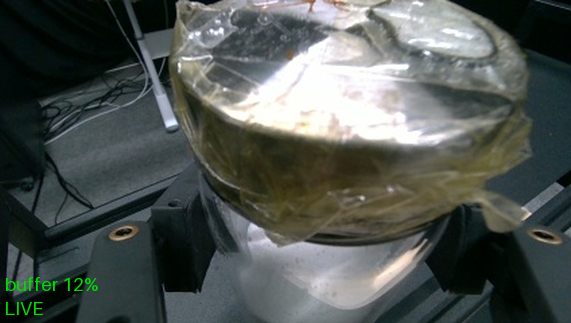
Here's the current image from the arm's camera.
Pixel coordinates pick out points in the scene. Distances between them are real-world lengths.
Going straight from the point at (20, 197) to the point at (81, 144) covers 0.37 m.
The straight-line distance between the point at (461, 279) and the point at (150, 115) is 1.91 m.
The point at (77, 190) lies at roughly 1.36 m from the camera.
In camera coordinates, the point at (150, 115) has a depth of 1.75 m.
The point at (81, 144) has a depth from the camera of 1.57 m.
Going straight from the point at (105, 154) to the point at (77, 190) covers 0.24 m.
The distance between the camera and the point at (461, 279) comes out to 0.07 m.
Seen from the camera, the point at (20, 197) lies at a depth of 1.34 m.
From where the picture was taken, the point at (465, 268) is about 0.07 m away.
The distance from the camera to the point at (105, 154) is 1.53 m.
